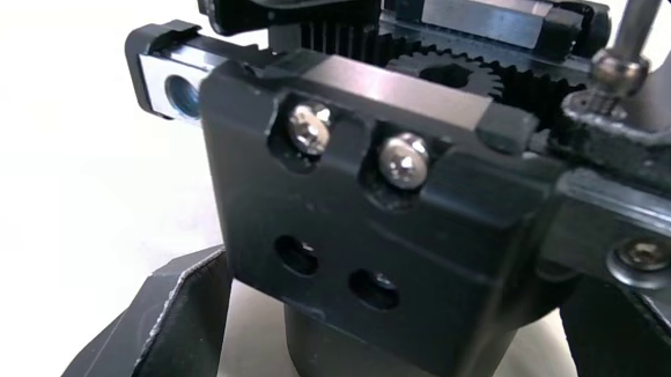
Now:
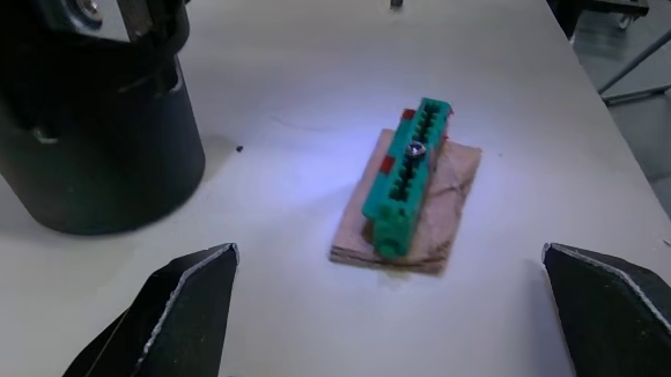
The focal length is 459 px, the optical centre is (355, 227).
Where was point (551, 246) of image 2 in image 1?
out of view
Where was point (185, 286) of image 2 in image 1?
on the gripper
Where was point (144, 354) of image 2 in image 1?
on the gripper
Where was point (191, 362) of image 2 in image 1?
on the gripper
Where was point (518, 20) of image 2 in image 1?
out of view
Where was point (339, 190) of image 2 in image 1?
hidden
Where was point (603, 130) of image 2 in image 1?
out of view
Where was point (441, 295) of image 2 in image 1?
out of view
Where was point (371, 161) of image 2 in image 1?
out of view
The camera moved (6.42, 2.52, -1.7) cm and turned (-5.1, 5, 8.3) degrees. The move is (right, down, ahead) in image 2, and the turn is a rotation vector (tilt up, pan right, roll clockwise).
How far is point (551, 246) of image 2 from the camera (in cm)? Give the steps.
In image 1: out of view, so can't triangulate
Estimated depth ~ 10.5 cm
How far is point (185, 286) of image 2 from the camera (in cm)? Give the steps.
In image 1: it moves with the camera, so can't triangulate
Estimated depth ~ 7.6 cm
